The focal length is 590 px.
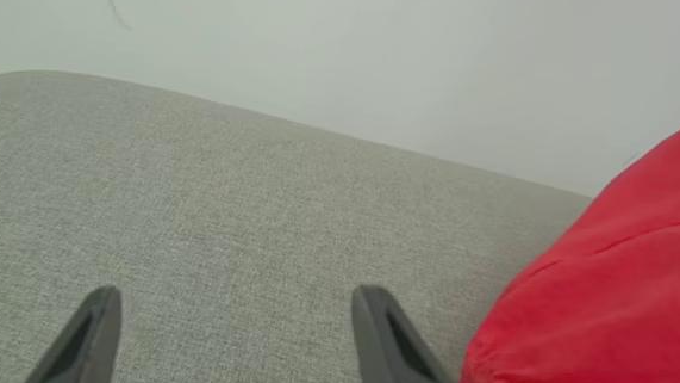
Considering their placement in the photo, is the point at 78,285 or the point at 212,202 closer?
the point at 78,285

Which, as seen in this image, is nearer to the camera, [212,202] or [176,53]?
[212,202]

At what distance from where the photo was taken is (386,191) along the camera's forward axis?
36.6cm

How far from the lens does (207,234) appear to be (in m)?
0.27

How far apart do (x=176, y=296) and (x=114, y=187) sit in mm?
90

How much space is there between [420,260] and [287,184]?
0.09 metres

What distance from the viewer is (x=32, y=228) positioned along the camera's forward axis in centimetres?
24.6

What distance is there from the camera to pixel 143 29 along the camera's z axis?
1.929 feet

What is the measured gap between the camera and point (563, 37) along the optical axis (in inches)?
23.47

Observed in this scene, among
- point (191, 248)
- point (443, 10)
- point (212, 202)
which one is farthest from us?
point (443, 10)

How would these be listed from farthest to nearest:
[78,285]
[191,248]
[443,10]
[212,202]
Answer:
1. [443,10]
2. [212,202]
3. [191,248]
4. [78,285]

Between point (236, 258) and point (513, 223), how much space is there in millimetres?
186

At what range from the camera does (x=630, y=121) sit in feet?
2.06

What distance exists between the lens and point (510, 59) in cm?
60.3

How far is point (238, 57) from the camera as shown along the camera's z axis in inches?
23.64

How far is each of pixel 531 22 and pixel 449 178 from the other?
0.802 ft

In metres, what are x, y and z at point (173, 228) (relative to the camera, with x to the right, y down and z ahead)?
(-0.080, 0.017, 0.270)

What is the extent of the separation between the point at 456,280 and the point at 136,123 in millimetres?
223

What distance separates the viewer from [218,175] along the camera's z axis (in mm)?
328

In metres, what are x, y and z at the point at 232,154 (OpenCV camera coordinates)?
(-0.067, -0.023, 0.357)

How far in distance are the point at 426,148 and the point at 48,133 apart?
40.2cm

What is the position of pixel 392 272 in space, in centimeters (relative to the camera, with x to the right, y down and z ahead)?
(2.4, 3.9, 28.4)

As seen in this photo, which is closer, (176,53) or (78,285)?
(78,285)
